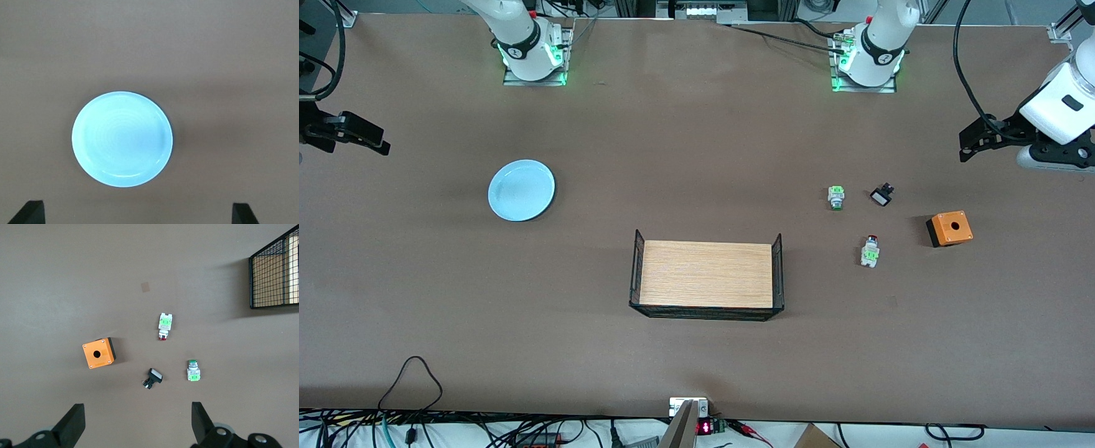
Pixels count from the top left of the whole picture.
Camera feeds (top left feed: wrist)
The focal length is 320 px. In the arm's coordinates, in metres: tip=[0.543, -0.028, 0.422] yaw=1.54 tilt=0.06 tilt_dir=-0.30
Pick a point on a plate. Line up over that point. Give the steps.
Plate: at (122, 140)
Spot straight below the gripper: (158, 87)
Offset right in the image ~ -0.069 m
Offset up in the image ~ -0.100 m
Image right, in the arm's axes = (cos(yaw), sin(yaw)) = (cos(1.54), sin(1.54)) = (0.031, 1.000)
Image up, in the arm's axes = (-sin(yaw), cos(yaw)) = (-1.000, 0.031)
Move = offset right * image right + offset up * image up = -0.069 * (0.031, 1.000) + (-0.100) * (-1.000, 0.031) = (0.098, -0.072) m
Target = tip + move = (0.543, -0.028) + (0.098, -0.072) = (0.641, -0.100) m
Length of the move = sqrt(0.098**2 + (-0.072)**2) = 0.122 m
Lined up already (within 0.02 m)? 0.122 >= 0.02, so no
